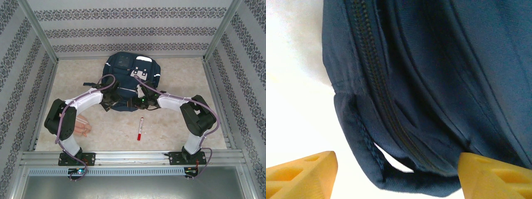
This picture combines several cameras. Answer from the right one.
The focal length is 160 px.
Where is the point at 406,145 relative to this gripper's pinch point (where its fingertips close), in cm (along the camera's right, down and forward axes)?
(0.5, -0.8, 0.1)

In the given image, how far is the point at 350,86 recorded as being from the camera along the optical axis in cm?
8.5

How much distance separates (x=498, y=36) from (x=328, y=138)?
146 millimetres

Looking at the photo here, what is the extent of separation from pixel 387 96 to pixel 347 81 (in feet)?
0.077

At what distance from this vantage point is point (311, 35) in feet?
0.390

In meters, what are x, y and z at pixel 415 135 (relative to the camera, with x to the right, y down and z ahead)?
(0.011, 0.020, 0.095)

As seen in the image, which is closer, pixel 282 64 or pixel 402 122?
pixel 402 122

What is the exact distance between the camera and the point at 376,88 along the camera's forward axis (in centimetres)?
7.7

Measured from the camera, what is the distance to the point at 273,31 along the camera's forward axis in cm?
11.2

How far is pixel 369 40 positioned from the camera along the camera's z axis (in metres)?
0.069

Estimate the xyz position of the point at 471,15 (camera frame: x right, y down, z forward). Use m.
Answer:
(0.037, -0.042, 0.079)

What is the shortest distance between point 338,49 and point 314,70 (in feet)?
0.195

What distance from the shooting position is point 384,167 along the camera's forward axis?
0.346 feet

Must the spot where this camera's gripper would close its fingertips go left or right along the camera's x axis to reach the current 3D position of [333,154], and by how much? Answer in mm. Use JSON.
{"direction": "left", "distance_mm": 36}

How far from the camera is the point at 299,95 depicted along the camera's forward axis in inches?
5.07

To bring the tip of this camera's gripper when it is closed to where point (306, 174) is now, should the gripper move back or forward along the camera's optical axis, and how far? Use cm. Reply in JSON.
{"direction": "back", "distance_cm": 2.8}

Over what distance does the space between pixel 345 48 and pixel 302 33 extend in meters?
0.066

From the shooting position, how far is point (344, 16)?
68mm

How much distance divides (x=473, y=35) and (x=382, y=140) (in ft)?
0.245

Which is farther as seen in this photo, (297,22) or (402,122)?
(297,22)

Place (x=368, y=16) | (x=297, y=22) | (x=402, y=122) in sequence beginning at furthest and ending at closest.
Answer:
(x=297, y=22)
(x=402, y=122)
(x=368, y=16)

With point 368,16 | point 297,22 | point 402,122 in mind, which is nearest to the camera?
point 368,16

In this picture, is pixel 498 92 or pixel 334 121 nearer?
pixel 498 92

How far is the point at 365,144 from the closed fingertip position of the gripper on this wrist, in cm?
2.1

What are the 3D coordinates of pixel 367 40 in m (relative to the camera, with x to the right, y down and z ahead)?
(-0.012, -0.025, 0.069)

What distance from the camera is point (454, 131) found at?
106 mm
